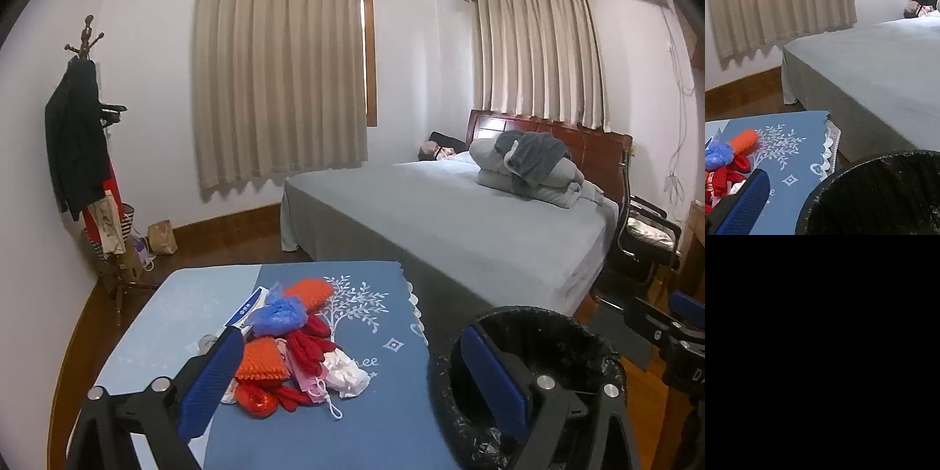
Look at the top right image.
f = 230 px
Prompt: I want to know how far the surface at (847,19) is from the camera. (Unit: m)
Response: It's roughly 2.364 metres from the lens.

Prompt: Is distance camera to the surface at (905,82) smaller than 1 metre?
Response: Yes

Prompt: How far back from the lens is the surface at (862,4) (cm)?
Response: 246.0 centimetres from the camera.

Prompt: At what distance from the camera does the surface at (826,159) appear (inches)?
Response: That's 20.2 inches.

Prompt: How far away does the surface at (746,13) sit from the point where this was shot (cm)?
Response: Its depth is about 198.2 centimetres.

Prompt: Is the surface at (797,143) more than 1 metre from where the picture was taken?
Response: No

